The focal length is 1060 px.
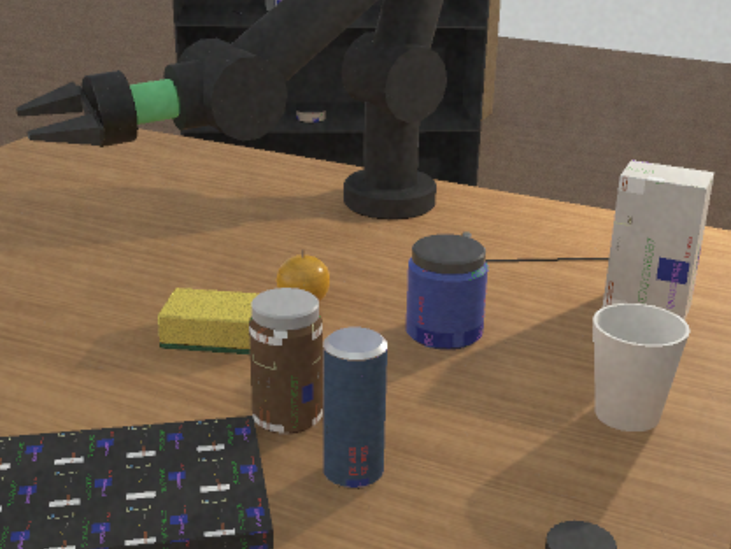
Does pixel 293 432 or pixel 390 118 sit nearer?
pixel 293 432

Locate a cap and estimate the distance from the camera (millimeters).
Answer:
(581, 548), 819 millimeters

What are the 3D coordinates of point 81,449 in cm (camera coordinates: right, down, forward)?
(-24.7, 15.3, 91.8)

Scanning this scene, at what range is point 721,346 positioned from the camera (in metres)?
1.154

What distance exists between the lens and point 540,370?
1.097 m

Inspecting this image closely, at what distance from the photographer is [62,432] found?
3.091ft

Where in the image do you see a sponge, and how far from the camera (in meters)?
(205, 321), 1.106 meters

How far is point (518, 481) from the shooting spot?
0.917 meters

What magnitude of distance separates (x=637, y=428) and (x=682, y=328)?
0.104m

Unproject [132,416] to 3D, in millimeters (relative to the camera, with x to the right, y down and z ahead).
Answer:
(-222, 135, 1003)

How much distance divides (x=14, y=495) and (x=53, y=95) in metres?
0.548

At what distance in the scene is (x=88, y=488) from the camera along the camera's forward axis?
0.867 m

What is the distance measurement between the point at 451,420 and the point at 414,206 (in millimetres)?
525

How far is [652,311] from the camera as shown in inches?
39.91

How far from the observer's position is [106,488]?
2.845ft

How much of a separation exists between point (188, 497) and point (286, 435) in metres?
0.142

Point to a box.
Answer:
(658, 235)

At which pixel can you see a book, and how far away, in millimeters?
[106,500], 852 millimeters

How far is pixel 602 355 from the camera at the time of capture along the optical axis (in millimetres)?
975
